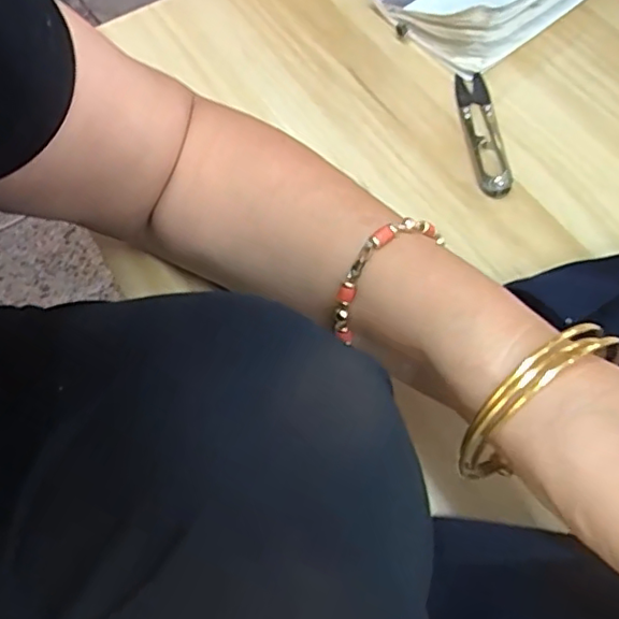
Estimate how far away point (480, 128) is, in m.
0.386
